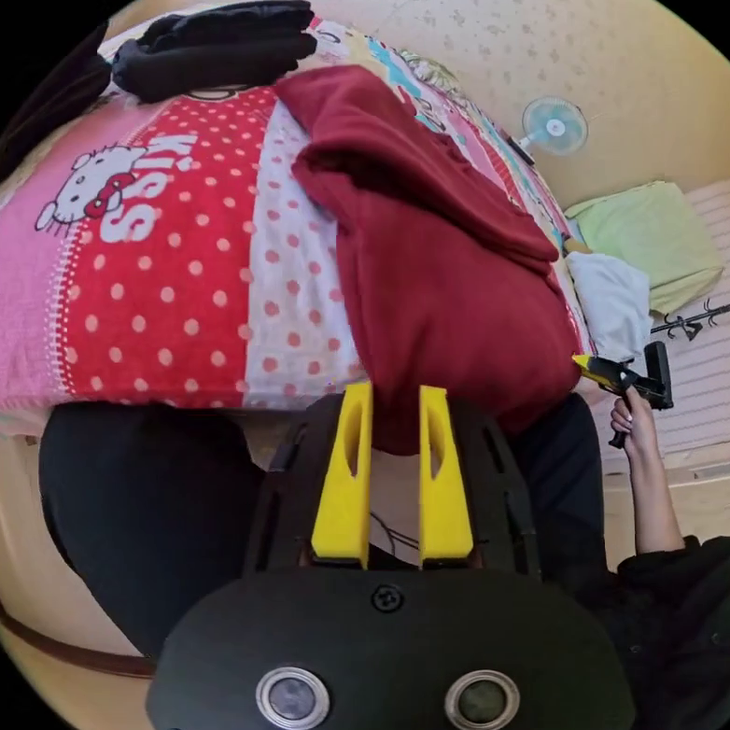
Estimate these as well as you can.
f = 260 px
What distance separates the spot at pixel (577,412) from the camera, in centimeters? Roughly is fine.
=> 37 centimeters
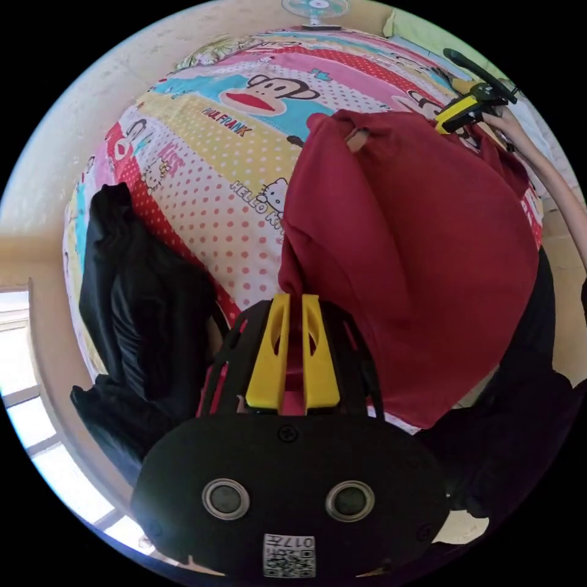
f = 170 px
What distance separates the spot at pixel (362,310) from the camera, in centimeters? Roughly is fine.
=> 16 centimeters
